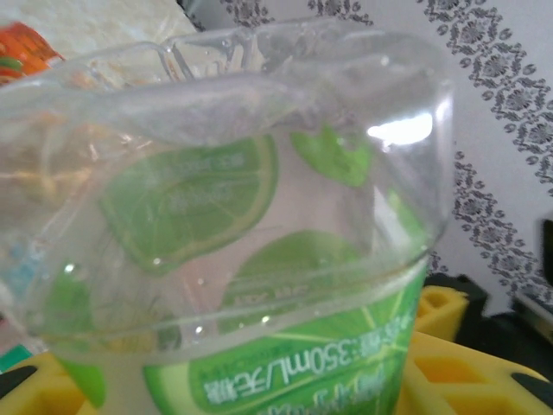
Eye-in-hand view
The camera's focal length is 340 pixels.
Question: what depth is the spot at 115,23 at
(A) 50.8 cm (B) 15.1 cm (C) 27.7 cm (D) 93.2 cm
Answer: A

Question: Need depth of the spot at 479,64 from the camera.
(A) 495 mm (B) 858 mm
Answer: A

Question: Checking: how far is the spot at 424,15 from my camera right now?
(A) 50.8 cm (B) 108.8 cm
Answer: A

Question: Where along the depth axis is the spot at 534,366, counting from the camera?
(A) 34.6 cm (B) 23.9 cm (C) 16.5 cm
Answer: C

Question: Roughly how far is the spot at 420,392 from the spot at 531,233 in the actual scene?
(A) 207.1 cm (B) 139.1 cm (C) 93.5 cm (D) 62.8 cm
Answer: D

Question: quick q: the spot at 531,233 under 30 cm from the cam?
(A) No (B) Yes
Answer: A

